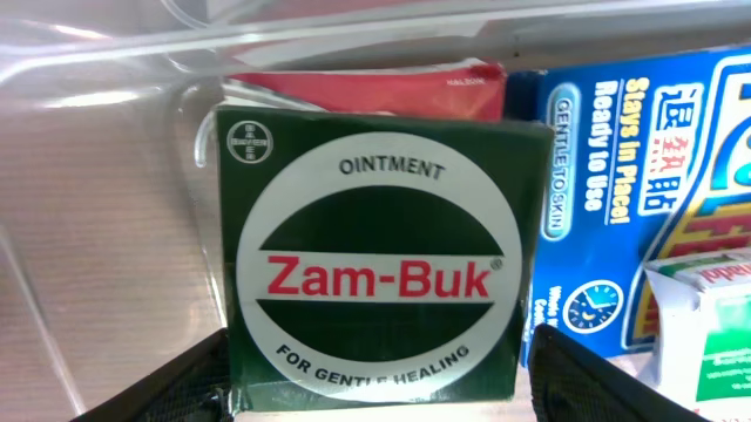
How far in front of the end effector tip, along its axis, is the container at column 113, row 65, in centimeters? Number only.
6.4
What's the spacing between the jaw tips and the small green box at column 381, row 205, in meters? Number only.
0.042
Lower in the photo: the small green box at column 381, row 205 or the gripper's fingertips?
the gripper's fingertips
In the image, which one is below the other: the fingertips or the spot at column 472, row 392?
the spot at column 472, row 392
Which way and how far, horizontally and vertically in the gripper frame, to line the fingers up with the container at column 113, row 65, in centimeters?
8.8 to the left; 6.1 up
